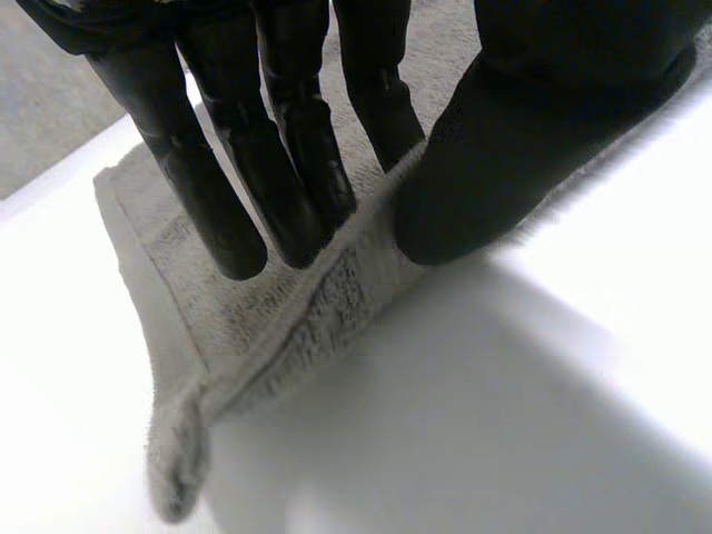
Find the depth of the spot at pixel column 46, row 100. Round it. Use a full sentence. From where the picture was taken, the spot at pixel column 46, row 100 is about 56 centimeters away.
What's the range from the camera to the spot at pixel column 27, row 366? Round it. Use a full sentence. The distance from the camera to the spot at pixel column 27, row 366 is 28 centimeters.
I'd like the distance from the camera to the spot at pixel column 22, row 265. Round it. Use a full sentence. From the lens, the spot at pixel column 22, row 265 is about 37 centimeters away.
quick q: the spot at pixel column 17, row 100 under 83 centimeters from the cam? yes
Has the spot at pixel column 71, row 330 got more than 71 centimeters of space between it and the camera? no
